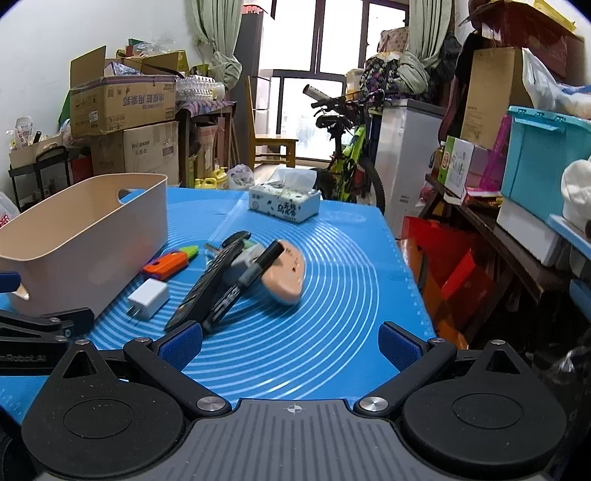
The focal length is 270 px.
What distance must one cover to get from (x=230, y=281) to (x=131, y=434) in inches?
11.86

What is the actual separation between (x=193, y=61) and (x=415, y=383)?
2.290 meters

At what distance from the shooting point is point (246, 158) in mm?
2232

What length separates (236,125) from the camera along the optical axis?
6.754ft

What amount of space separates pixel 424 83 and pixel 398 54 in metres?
0.343

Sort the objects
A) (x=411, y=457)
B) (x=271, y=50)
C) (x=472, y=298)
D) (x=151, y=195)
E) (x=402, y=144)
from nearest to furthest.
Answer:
(x=411, y=457), (x=151, y=195), (x=472, y=298), (x=402, y=144), (x=271, y=50)

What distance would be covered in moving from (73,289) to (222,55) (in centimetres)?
199.7

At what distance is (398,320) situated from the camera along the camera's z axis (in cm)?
32.7

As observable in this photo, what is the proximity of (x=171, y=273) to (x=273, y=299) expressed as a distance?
150 mm

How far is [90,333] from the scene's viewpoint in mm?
252

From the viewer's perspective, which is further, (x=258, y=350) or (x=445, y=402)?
(x=258, y=350)

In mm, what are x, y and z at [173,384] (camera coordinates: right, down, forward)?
(-32, 33, 63)

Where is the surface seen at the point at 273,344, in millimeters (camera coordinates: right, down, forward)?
(-22, 88, 282)

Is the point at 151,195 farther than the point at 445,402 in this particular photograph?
Yes

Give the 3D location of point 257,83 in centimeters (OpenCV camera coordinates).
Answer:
(-33.7, -158.6, 209.3)

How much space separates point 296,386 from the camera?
240mm

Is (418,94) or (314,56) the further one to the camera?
(314,56)

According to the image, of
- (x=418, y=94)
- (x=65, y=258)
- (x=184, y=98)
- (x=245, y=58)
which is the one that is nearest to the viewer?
(x=65, y=258)

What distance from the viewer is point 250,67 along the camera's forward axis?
188.7 centimetres

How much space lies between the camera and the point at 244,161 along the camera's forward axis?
2.238m

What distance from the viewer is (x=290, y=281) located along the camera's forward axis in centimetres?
33.2

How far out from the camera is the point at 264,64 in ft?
7.080

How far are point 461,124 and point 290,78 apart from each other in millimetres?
2364
